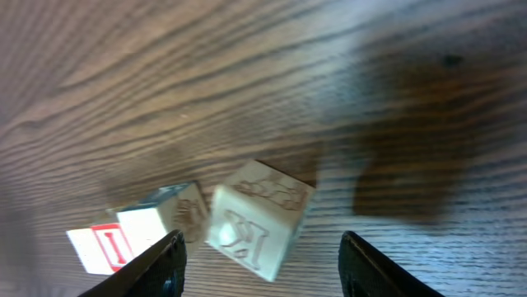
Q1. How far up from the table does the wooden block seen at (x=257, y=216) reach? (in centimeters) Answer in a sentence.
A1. The wooden block seen at (x=257, y=216) stands 3.0 cm high.

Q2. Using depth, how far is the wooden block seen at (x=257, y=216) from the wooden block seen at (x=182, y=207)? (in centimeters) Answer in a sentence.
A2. The 3D distance between the wooden block seen at (x=257, y=216) and the wooden block seen at (x=182, y=207) comes to 5.1 cm.

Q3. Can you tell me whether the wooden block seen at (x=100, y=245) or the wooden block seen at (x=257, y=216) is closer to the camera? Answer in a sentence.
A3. In the comparison between the wooden block seen at (x=100, y=245) and the wooden block seen at (x=257, y=216), the closer to the camera is the wooden block seen at (x=257, y=216).

